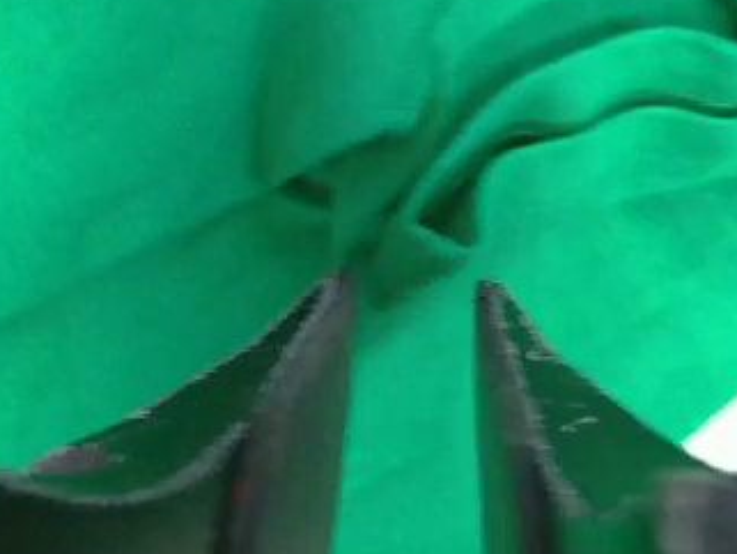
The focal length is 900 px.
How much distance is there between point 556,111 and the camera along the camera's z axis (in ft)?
0.554

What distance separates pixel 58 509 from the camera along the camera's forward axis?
44mm

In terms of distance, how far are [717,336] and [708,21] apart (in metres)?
0.079

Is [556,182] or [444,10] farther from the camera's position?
[556,182]

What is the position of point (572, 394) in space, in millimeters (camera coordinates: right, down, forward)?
(22, 12, 96)

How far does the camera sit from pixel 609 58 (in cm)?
16.9

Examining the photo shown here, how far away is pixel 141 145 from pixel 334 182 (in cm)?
3.4

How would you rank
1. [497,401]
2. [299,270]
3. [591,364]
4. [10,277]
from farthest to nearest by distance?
[591,364] → [299,270] → [10,277] → [497,401]

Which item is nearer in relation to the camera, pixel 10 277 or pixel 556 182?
pixel 10 277

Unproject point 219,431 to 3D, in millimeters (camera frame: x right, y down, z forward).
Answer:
(-14, 14, 87)

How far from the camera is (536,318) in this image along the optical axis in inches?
7.84

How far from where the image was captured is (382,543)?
0.647ft

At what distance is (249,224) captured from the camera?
0.533 feet

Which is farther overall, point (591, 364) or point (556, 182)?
point (591, 364)

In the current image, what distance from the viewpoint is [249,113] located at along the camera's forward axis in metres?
0.149

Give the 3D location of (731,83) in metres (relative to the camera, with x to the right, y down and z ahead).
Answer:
(0.078, -0.041, 0.183)

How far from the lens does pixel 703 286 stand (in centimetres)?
21.3

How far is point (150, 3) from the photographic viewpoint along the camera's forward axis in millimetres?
140

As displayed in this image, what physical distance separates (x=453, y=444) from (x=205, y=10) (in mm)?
106

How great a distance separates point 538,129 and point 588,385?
8.3cm

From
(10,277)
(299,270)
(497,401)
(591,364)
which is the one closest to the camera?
(497,401)
